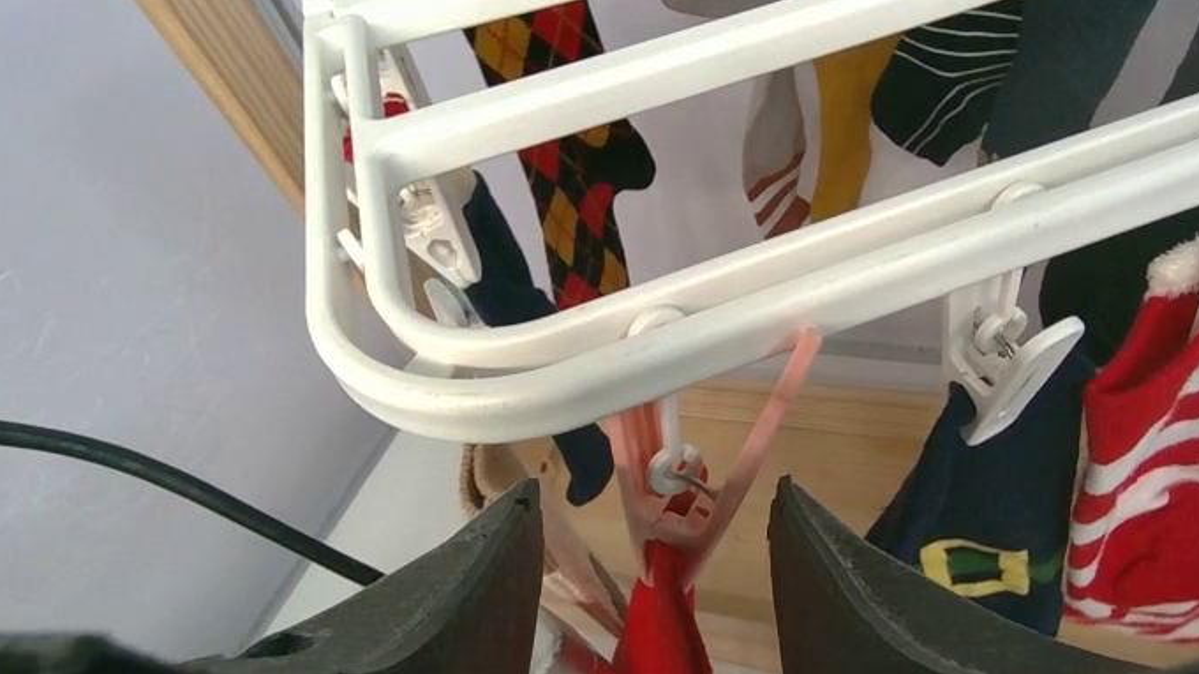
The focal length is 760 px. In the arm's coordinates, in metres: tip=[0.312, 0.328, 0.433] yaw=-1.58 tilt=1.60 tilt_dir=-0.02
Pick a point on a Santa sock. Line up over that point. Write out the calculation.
Santa sock: at (1173, 415)
Going straight down, the gripper lands at: (655, 494)
Error right in the picture ~ 0.128 m
Error up in the picture ~ 0.044 m
Picture right, in the arm's axes = (cos(yaw), sin(yaw)) = (cos(-1.58), sin(-1.58)) = (-0.009, -1.000)
Picture up, in the arm's axes = (-sin(yaw), cos(yaw)) = (1.000, -0.009)
Move = error right * picture right + error up * picture up = 0.128 * (-0.009, -1.000) + 0.044 * (1.000, -0.009) = (0.043, -0.128) m
New position = tip + move = (0.312, 0.328) + (0.043, -0.128) = (0.355, 0.200) m
Distance to move = sqrt(0.043**2 + (-0.128)**2) = 0.135 m
Lined up before the move (within 0.02 m)? 0.135 >= 0.02, so no
